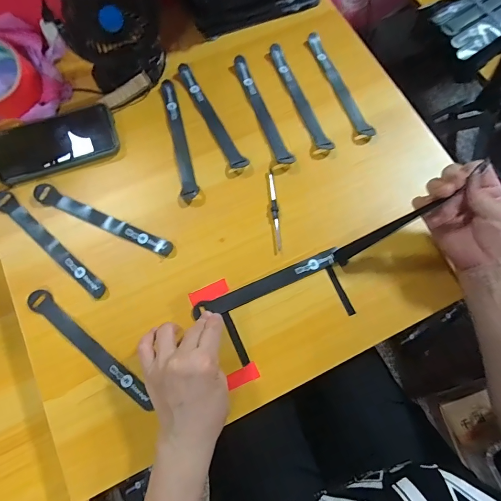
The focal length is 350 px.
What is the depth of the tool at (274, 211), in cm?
44.6
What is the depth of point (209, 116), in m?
0.488
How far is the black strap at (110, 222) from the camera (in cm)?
44.2
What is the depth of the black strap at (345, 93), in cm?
50.8
